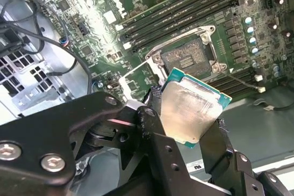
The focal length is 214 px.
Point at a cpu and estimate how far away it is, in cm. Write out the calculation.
Position in the image: (192, 110)
Edges: (160, 90), (211, 124)
Span in the image = √((211 − 160)² + (124 − 90)²) = 61 px
Physical span ≈ 4.3 cm
Depth = focal length × physical span ÷ span in the image = 214 × 4.3 ÷ 61 = 15.1 cm
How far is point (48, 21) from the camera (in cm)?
28.6
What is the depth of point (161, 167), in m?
0.076
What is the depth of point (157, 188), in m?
0.072
